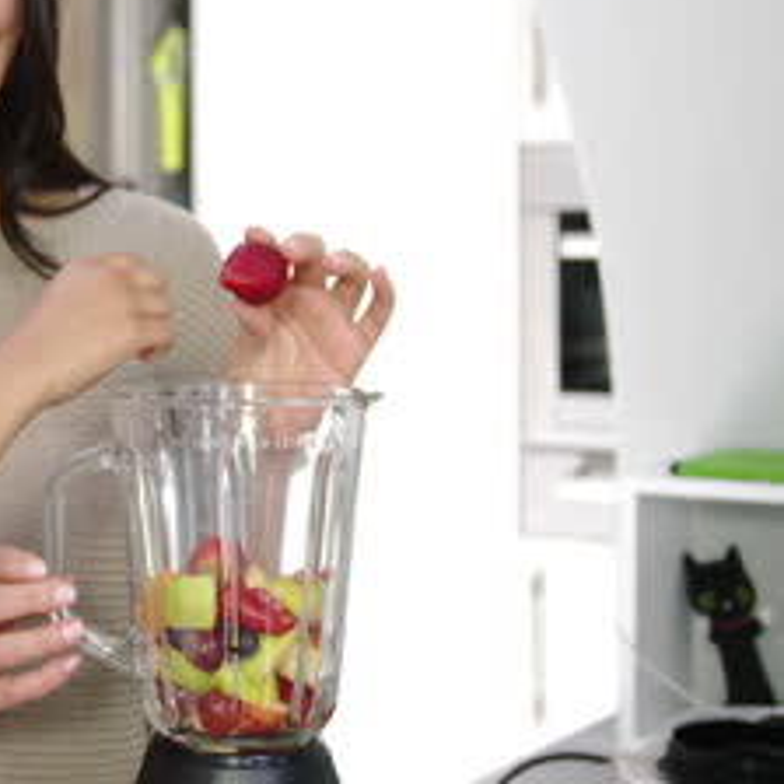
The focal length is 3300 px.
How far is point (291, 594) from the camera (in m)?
1.883
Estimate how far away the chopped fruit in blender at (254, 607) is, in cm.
186.2
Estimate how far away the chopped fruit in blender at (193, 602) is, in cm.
186.3
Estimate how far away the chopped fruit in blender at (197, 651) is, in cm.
185.1
